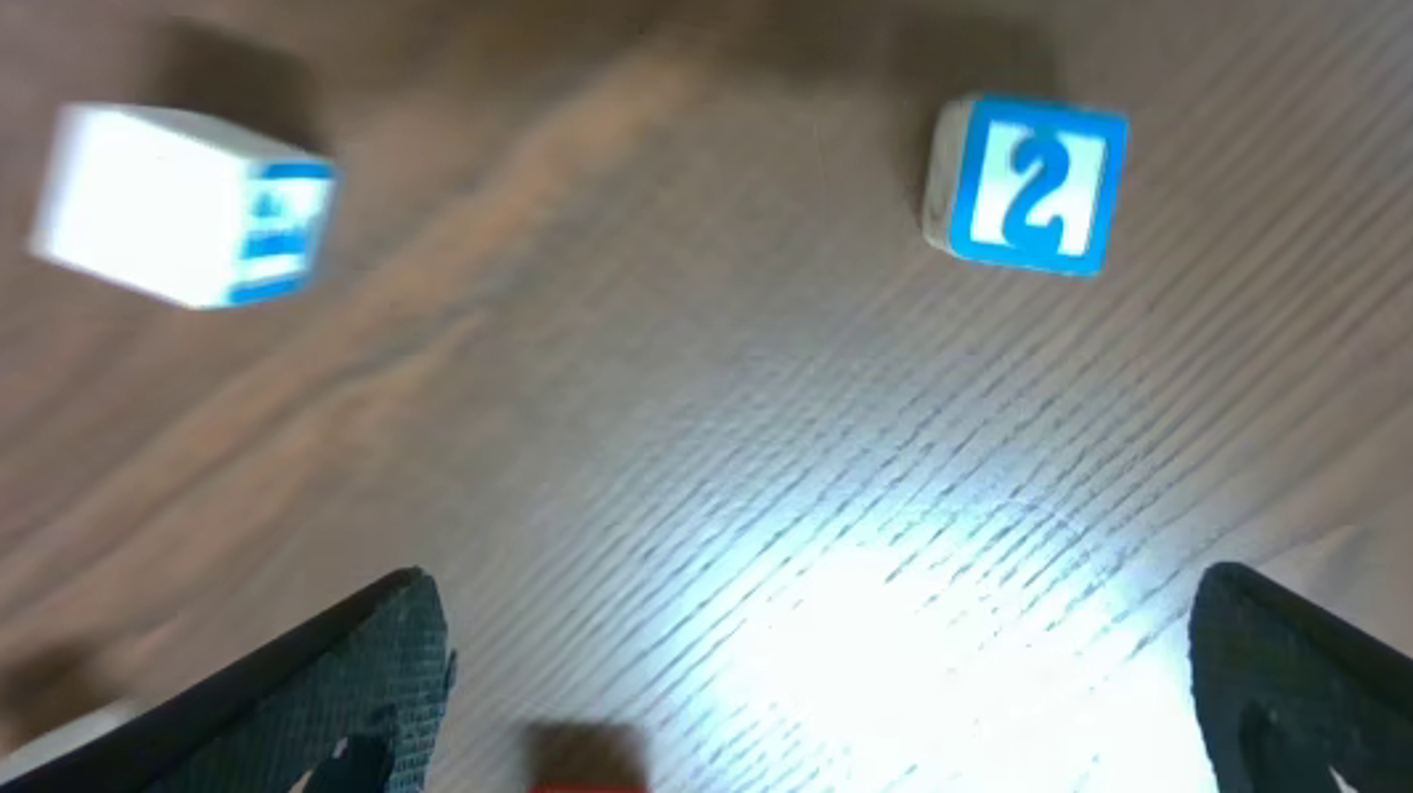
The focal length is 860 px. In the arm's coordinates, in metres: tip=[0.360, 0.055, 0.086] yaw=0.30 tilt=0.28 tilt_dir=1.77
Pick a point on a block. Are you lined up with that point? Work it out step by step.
Block: at (186, 202)
Where the gripper would land: (794, 408)
Gap right in the image: about -0.110 m
Gap up in the image: about 0.047 m
Image right, in the arm's axes = (cos(yaw), sin(yaw)) = (cos(0.30), sin(0.30)) = (0.955, 0.296)
Image up, in the arm's axes = (-sin(yaw), cos(yaw)) = (-0.296, 0.955)
Move = gap right * image right + gap up * image up = -0.110 * (0.955, 0.296) + 0.047 * (-0.296, 0.955) = (-0.119, 0.012) m
New position = tip + move = (0.360, 0.055) + (-0.119, 0.012) = (0.241, 0.067) m
Length of the move = sqrt((-0.119)^2 + 0.012^2) = 0.120 m
Lined up (within 0.02 m)? 0.120 >= 0.02, so no
